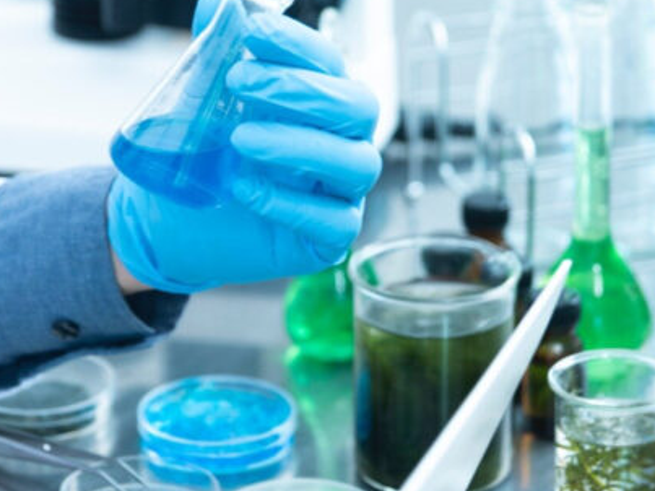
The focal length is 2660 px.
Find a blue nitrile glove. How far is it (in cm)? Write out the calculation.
Pixel: (277, 178)
Edges: (173, 291), (342, 60)
Size in pixels = √((342 - 173)² + (291 - 60)²) = 286 px
Physical size ≈ 9.9 cm
Distance = focal length · physical size / size in pixels = 2660 · 9.9 / 286 = 92.1 cm
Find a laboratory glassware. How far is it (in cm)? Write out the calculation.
Pixel: (594, 200)
Edges: (587, 5), (610, 347)
Size in pixels = √((610 - 587)² + (347 - 5)²) = 343 px
Physical size ≈ 13.3 cm
Distance = focal length · physical size / size in pixels = 2660 · 13.3 / 343 = 103.1 cm
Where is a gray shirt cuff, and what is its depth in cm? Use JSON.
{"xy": [44, 282], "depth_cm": 103.6}
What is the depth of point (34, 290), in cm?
103.8
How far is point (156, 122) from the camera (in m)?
0.90
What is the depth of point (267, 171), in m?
0.92
